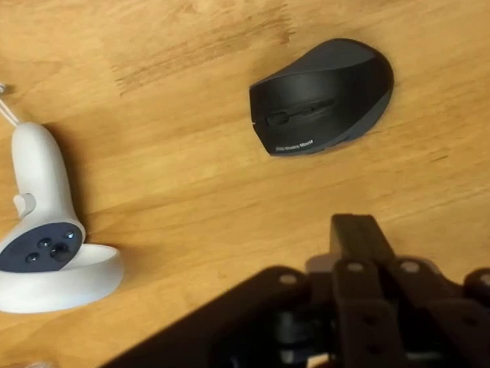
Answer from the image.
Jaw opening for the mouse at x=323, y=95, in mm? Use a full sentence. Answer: The estimated width of the mouse at x=323, y=95 is 66 mm.
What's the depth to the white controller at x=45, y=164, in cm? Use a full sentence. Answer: The estimated depth of the white controller at x=45, y=164 from the camera is 34.7 cm.
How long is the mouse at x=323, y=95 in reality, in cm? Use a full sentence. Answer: At full length, the mouse at x=323, y=95 measures close to 10.2 cm.
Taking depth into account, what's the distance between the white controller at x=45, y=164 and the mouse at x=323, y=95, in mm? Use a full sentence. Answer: A straight line from the white controller at x=45, y=164 to the mouse at x=323, y=95 would be 203 mm long.
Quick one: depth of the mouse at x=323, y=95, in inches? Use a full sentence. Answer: The mouse at x=323, y=95 appears at a camera distance of 12.6 in.
